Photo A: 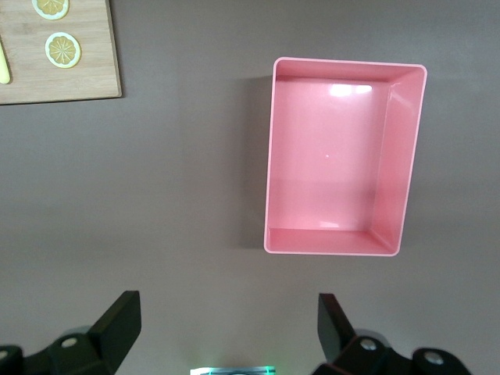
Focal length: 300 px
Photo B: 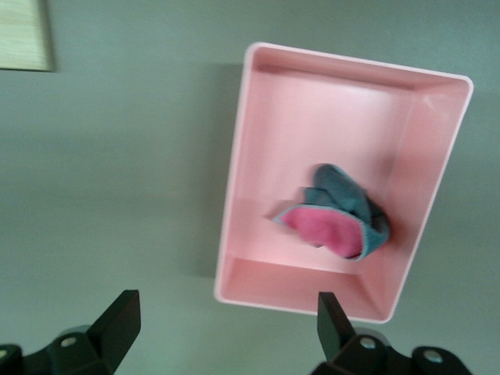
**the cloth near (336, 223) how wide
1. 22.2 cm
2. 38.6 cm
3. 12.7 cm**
3

